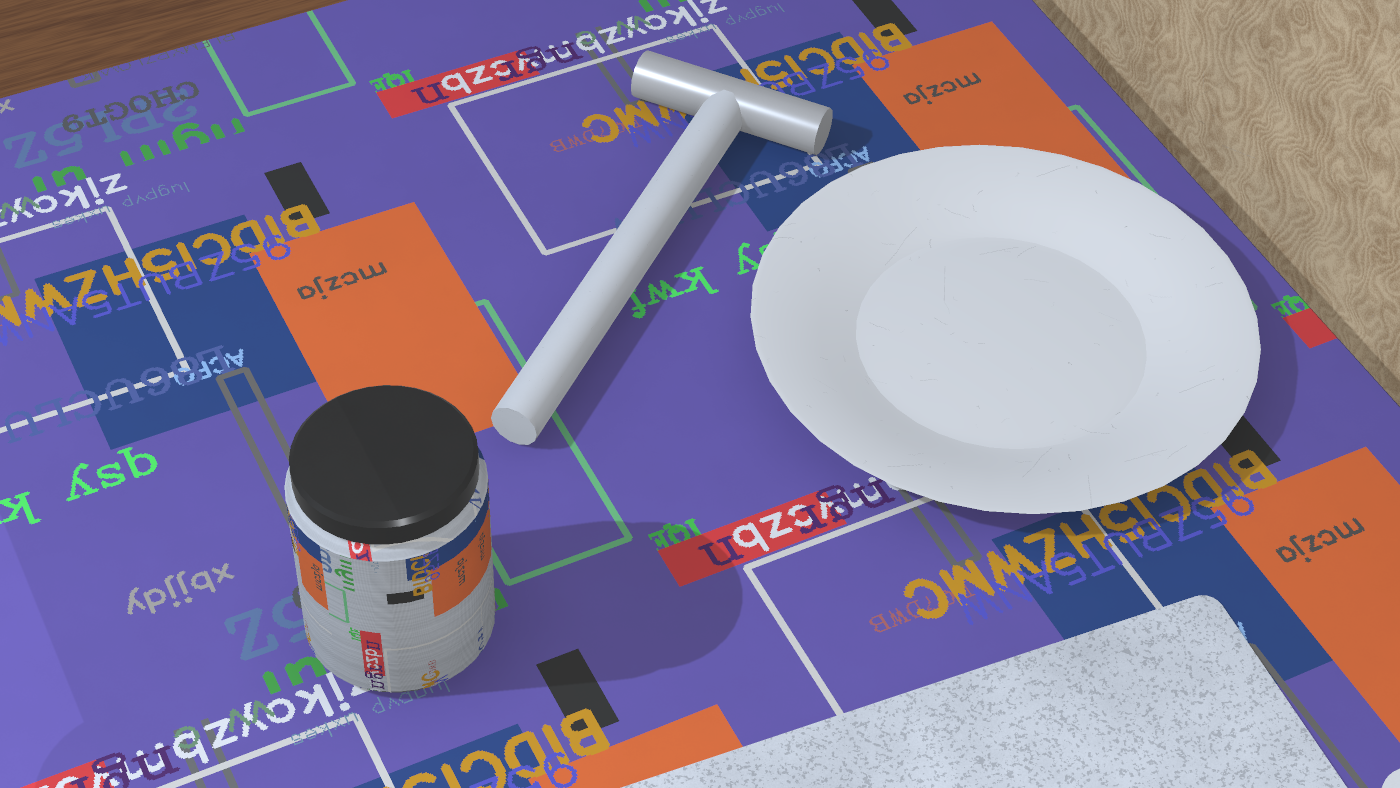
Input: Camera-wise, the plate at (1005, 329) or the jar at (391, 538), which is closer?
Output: jar
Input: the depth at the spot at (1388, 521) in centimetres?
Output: 121
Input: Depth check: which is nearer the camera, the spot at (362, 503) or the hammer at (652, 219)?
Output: spot at (362, 503)
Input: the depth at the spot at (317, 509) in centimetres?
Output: 105
